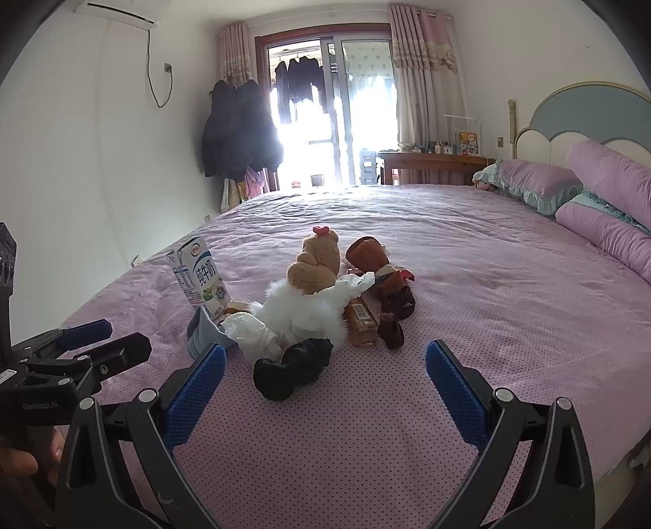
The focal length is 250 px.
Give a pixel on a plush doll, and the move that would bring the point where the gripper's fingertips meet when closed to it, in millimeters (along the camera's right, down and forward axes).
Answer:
(313, 285), offset (-13, -23, 165)

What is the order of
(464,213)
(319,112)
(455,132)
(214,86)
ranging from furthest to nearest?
1. (319,112)
2. (455,132)
3. (214,86)
4. (464,213)

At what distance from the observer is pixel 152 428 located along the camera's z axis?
4.8 cm

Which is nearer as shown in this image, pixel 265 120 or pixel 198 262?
pixel 198 262

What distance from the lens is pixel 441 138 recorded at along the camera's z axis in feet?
6.907

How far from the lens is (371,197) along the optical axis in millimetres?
1095

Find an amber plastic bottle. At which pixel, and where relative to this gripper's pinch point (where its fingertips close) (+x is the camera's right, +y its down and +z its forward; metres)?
[361, 322], offset (0.040, 0.017, 0.140)

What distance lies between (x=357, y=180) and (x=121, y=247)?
6.937 ft

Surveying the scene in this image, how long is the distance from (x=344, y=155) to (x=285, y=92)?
3.745 ft

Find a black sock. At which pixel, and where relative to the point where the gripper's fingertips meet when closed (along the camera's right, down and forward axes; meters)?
(293, 366), offset (-0.027, 0.040, 0.066)

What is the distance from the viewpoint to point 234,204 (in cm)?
224.1

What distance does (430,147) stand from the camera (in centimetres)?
211.8

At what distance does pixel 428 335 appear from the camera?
272 mm

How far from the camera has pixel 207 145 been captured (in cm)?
184.2

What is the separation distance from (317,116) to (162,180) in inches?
76.04

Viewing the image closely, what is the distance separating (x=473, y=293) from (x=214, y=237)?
706mm

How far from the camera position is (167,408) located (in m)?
0.060

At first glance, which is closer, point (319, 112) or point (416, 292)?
point (416, 292)

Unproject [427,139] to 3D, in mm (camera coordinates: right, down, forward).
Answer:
(1059, -1370, 2134)

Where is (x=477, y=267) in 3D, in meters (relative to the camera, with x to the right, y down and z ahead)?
(0.290, -0.012, 0.412)
